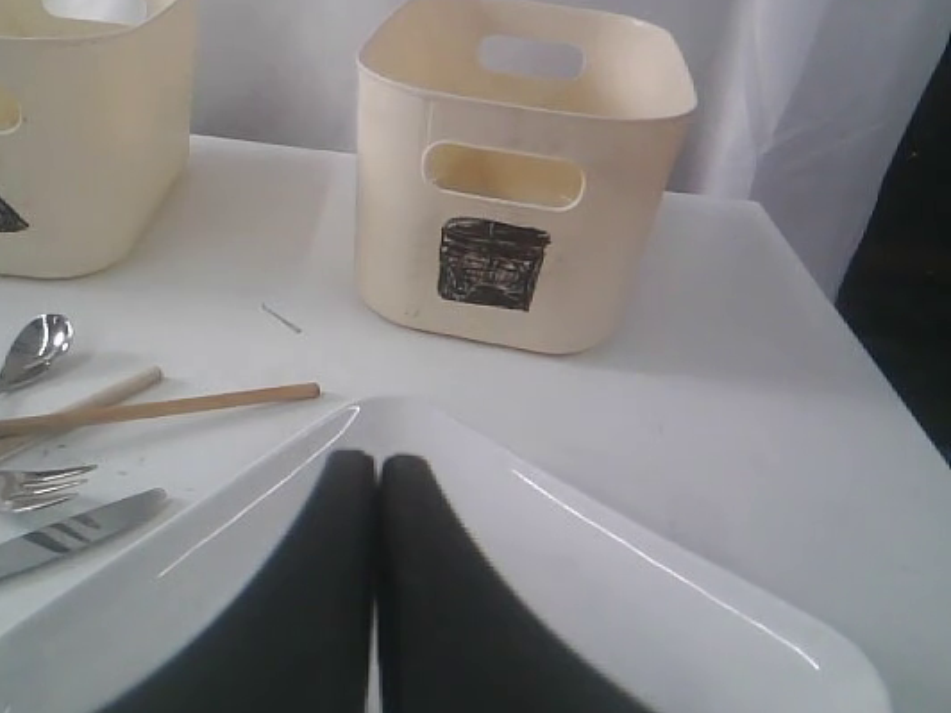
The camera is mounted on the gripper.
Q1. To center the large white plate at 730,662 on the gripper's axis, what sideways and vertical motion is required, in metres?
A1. 0.126 metres to the right / 0.164 metres down

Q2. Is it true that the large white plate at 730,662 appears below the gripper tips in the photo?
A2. yes

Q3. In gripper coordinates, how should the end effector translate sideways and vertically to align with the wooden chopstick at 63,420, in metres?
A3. 0.139 metres to the left / 0.130 metres down

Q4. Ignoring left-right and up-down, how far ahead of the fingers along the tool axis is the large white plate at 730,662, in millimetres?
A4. 142 millimetres

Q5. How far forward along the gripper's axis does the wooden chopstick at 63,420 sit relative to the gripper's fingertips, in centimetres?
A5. 25.4 centimetres

